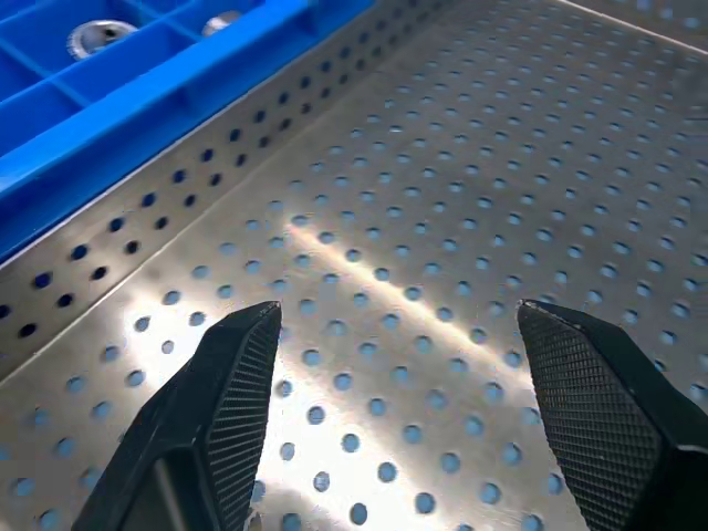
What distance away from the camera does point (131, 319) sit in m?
0.178

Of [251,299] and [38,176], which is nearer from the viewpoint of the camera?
[38,176]

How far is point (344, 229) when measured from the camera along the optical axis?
8.05 inches

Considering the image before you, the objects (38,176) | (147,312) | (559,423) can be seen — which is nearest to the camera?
(559,423)

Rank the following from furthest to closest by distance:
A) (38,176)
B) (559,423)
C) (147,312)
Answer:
(147,312)
(38,176)
(559,423)

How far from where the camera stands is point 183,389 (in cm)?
6.6

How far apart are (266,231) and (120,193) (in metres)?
0.064

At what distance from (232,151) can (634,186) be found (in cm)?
20.4

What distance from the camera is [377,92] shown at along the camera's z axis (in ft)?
0.833

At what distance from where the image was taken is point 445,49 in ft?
0.914

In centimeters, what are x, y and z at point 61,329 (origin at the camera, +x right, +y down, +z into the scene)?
(-11.4, 2.6, 17.3)

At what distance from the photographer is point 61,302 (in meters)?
0.167

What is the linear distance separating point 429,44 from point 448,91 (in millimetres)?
45

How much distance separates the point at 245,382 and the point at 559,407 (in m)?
0.060

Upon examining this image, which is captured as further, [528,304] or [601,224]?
[601,224]

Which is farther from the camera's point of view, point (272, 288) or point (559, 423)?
point (272, 288)

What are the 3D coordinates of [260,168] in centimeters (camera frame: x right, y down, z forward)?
(-4.3, -4.8, 21.8)

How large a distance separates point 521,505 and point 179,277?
15.7 cm

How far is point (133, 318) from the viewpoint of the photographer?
0.178 m

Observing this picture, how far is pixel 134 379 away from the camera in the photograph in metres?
0.165

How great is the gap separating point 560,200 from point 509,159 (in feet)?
0.113

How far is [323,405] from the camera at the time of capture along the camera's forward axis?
16.2 cm

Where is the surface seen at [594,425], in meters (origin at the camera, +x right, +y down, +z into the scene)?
(0.041, 0.027, 0.072)
